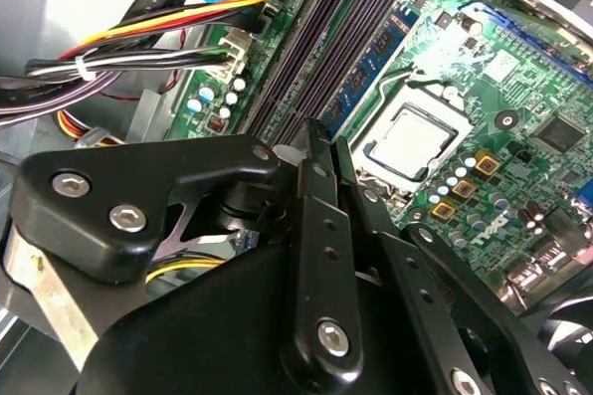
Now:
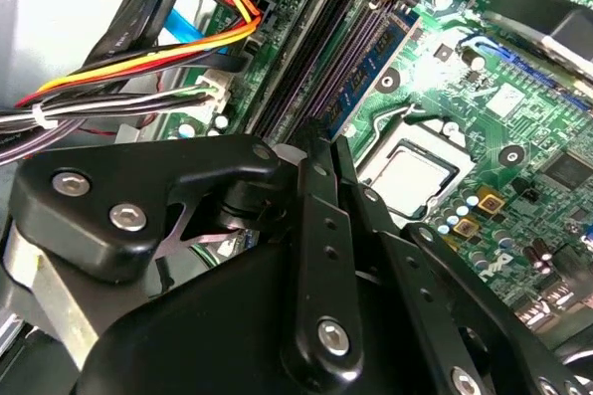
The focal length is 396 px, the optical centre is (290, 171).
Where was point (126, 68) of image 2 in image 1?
[160, 23]
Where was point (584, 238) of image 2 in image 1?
[574, 200]
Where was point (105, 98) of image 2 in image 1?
[140, 53]
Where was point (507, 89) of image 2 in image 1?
[503, 55]
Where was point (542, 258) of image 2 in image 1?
[535, 218]
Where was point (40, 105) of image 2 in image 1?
[82, 57]
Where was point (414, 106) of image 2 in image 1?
[417, 71]
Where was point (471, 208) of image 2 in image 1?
[469, 170]
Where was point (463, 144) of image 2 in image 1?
[462, 108]
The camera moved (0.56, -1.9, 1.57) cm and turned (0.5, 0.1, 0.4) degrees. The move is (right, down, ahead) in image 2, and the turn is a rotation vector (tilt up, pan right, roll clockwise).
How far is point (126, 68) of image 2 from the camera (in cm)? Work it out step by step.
Same point in image 1: (160, 23)
Lens distortion: small
Corrected for the turn = (160, 23) rotated by (-0.5, -0.1, -0.4) degrees = (159, 28)
Disparity in y = 28 − 68 = -40 px
Pixels from centre = 28 − 171 = -143 px
Depth = (focal length × move down − pixels from centre × move ahead) ÷ disparity = (396 × (-1.9) − (-143) × 1.57) ÷ (-40) = (-752.4 − (-224.51)) ÷ (-40) = -527.89 ÷ (-40) = 13.2 cm
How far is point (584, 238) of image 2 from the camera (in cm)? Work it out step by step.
Same point in image 1: (574, 200)
Lens distortion: small
Corrected for the turn = (574, 200) rotated by (-0.5, -0.1, -0.4) degrees = (573, 201)
Disparity in y = 201 − 238 = -37 px
Pixels from centre = 201 − 171 = 30 px
Depth = (focal length × move down − pixels from centre × move ahead) ÷ disparity = (396 × (-1.9) − 30 × 1.57) ÷ (-37) = (-752.4 − 47.1) ÷ (-37) = -799.5 ÷ (-37) = 21.6 cm
